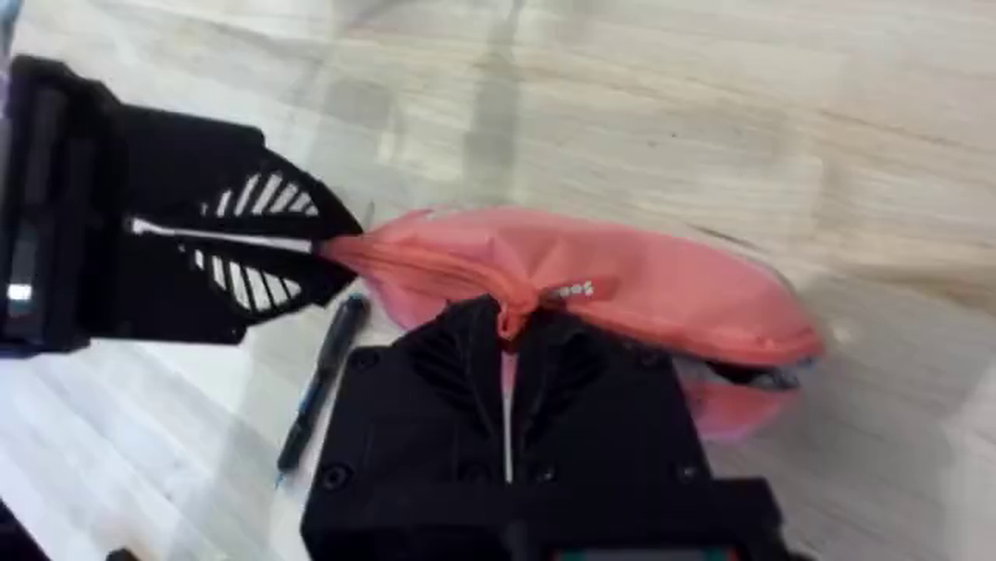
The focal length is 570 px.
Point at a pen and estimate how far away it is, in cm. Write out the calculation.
Location: (350, 314)
Opposite edges: (278, 471), (359, 295)
Apparent size = sqrt((359 - 278)^2 + (471 - 295)^2) = 194 px
Real size: about 13.1 cm
Depth = focal length * real size / apparent size = 570 * 13.1 / 194 = 38.5 cm
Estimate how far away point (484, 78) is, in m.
0.34
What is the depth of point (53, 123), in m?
0.19
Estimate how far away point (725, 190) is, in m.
0.27
